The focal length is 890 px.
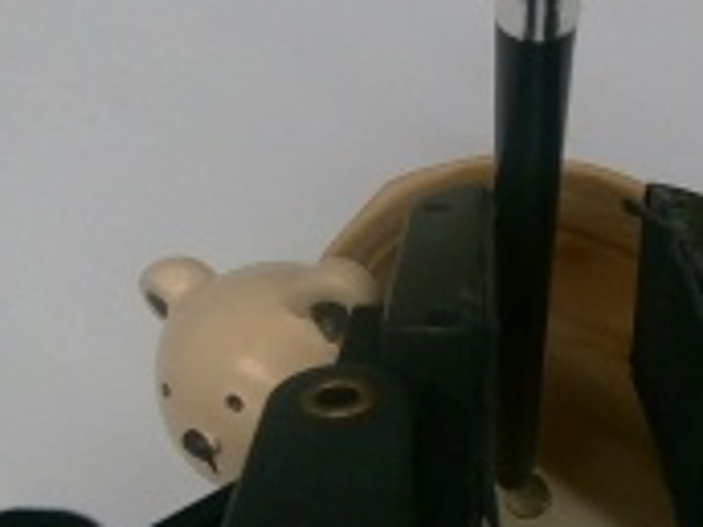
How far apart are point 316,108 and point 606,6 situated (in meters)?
0.086

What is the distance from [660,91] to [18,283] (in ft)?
0.543

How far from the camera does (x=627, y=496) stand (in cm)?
16.7

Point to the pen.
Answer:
(537, 46)

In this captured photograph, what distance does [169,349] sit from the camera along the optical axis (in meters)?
0.101

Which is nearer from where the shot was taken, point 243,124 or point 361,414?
point 361,414

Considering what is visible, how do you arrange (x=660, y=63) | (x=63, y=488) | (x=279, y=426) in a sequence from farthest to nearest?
1. (x=660, y=63)
2. (x=63, y=488)
3. (x=279, y=426)

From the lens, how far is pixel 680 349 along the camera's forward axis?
8.0 centimetres

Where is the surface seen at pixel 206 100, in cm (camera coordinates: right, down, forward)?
(-3.7, -4.3, 24.2)

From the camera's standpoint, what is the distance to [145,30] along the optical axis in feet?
0.838

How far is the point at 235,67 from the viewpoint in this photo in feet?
0.805

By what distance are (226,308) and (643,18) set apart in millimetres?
182

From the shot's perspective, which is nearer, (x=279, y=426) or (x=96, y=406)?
(x=279, y=426)

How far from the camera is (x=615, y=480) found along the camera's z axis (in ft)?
0.553

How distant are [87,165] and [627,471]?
0.500 ft

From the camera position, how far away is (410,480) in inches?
2.46

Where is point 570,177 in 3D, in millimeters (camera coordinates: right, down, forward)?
(29, -11, 113)

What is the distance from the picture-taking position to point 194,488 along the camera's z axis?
0.639 ft
